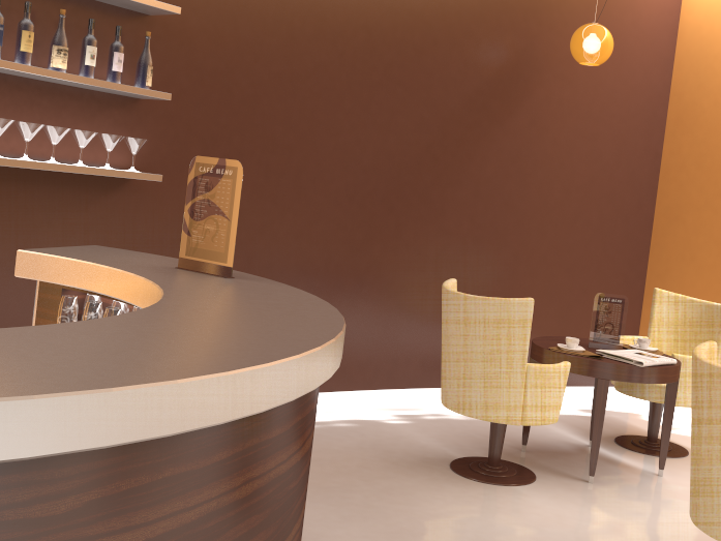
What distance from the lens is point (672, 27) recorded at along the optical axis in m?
7.20

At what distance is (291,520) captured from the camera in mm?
2278

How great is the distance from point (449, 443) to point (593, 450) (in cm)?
91

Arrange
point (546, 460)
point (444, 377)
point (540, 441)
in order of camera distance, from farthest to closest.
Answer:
point (540, 441)
point (546, 460)
point (444, 377)

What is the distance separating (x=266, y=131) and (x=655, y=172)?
136 inches

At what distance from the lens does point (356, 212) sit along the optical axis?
605cm

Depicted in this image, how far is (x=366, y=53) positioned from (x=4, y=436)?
190 inches

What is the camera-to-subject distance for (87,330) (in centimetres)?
201

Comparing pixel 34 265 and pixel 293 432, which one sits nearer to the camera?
pixel 293 432

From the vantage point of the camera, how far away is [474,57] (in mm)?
6393

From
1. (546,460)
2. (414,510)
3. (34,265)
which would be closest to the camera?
(34,265)

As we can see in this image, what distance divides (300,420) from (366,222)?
155 inches

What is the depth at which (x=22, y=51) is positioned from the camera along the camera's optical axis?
4.20m

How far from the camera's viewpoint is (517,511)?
176 inches

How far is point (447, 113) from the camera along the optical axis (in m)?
6.34

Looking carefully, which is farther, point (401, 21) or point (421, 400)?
point (421, 400)

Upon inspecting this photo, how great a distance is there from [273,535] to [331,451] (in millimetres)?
3028

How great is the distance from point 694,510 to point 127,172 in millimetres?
3039

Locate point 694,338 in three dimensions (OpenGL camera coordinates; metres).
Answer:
(2.26, -0.46, -6.12)

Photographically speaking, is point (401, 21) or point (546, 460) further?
point (401, 21)

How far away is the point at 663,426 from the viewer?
531 cm

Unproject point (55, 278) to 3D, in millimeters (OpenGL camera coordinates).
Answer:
(-1083, -27, -3341)

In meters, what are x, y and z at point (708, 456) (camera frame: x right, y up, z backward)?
(1.28, -0.69, -3.35)
